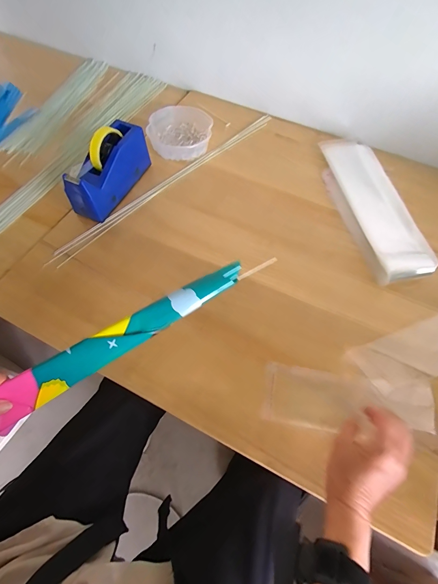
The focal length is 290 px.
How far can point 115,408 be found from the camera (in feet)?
1.44

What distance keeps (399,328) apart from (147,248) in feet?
1.57

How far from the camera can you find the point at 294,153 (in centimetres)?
72.5

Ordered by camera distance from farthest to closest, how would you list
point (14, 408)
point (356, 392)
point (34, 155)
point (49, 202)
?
point (34, 155) > point (49, 202) > point (356, 392) > point (14, 408)

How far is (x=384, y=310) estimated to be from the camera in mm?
517

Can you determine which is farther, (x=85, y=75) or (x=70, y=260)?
(x=85, y=75)

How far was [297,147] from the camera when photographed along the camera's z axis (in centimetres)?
73.7

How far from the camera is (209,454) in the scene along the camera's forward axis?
84.8 cm

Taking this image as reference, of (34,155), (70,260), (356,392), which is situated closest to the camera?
(356,392)

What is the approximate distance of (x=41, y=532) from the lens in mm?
330

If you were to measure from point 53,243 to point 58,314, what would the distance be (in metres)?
0.16

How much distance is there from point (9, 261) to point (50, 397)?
1.055ft

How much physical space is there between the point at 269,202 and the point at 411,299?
0.34m

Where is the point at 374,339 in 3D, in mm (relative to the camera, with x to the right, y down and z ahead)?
(265, 81, 492)

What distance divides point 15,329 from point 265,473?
49.93 inches

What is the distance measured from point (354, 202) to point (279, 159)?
21.8 cm

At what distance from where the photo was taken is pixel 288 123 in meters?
0.79

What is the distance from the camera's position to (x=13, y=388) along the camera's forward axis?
1.243 ft

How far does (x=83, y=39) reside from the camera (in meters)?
1.09

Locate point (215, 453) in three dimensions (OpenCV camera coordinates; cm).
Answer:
(-1.1, 47.4, 84.6)

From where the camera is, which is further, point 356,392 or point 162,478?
point 162,478

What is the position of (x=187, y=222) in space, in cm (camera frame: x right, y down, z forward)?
(-6.4, -14.1, 58.7)

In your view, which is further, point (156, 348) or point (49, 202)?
point (49, 202)
